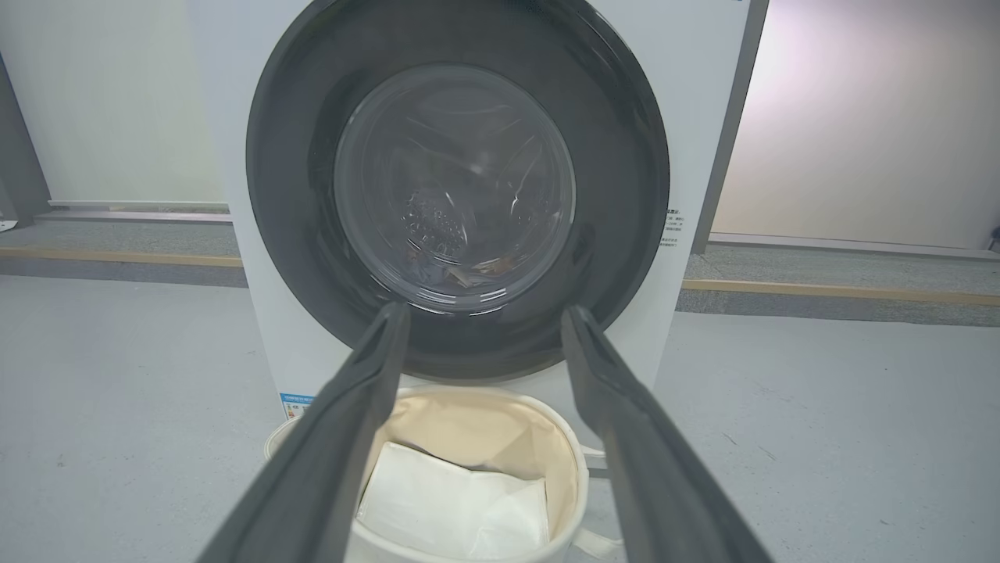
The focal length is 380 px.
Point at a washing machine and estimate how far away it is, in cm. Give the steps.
Pixel: (466, 141)
Edges: (233, 223), (695, 223)
Size in the image = 695 - 233 = 462 px
Physical size ≈ 59.5 cm
Depth = focal length * physical size / size in the image = 380 * 59.5 / 462 = 48.9 cm
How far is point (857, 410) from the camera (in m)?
0.836
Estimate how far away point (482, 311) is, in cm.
52.6
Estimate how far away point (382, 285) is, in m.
0.531
